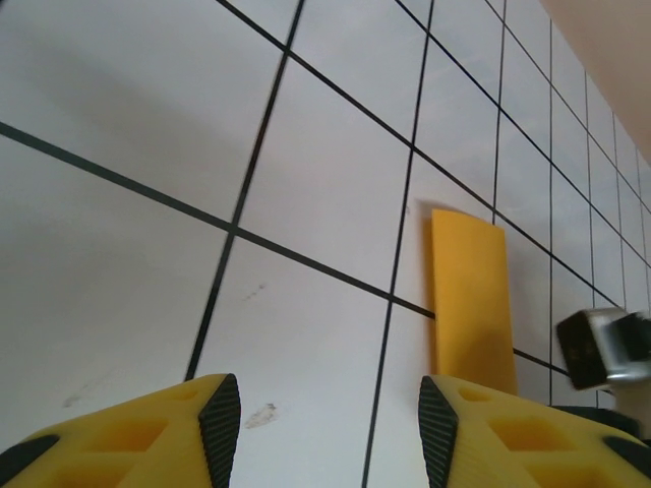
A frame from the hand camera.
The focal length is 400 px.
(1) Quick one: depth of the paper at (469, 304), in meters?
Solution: 0.248 m
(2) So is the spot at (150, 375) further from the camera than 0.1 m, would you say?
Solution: yes
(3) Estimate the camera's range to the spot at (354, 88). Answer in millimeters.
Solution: 231 mm
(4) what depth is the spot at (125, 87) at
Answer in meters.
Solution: 0.150 m
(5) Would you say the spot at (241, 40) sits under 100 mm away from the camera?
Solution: no
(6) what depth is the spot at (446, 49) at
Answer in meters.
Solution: 0.304 m
